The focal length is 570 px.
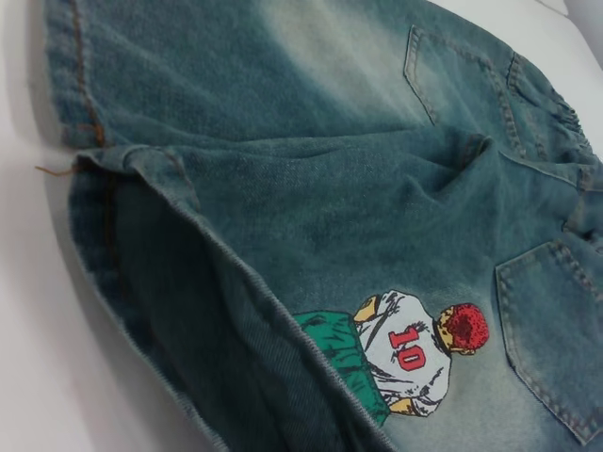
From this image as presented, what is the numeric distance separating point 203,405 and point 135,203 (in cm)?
7.2

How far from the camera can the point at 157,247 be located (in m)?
0.196

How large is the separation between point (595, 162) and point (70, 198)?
1.444 feet

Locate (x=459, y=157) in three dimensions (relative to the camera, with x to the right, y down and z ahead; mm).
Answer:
(96, -42, 338)

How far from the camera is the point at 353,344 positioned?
246mm

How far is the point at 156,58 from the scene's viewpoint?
243 millimetres

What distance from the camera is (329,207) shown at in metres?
0.261

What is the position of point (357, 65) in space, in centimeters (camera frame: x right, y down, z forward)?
(3.9, -10.2, 35.7)

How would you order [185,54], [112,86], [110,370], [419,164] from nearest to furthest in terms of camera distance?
1. [110,370]
2. [112,86]
3. [185,54]
4. [419,164]

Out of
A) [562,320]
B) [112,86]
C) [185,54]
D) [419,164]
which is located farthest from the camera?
[562,320]

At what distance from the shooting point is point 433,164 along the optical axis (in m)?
0.312

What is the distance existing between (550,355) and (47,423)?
30.1cm

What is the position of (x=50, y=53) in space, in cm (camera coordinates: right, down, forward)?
(-8.8, -6.4, 20.8)

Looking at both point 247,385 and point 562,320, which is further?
point 562,320

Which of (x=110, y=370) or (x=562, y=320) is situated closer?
(x=110, y=370)

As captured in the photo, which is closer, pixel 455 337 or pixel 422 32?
pixel 455 337

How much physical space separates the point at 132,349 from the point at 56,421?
0.031m

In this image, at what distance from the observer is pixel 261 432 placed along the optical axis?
18.3 cm

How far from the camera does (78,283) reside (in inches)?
7.34

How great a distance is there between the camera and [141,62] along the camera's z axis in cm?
23.2

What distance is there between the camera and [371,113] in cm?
34.3

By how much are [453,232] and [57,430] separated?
0.223 metres

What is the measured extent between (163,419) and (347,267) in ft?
0.359
